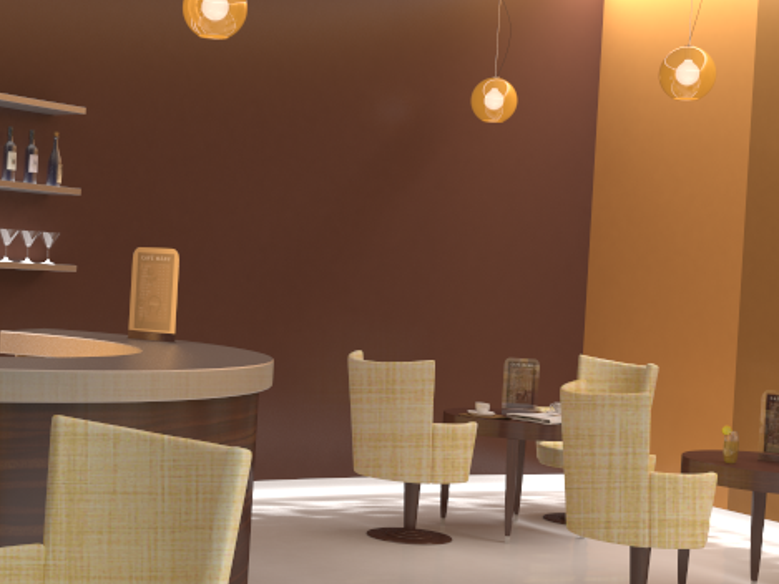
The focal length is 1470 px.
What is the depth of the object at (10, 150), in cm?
783.0
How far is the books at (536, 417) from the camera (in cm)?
838.9
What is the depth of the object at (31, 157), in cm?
795.6
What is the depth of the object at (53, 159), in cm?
809.3
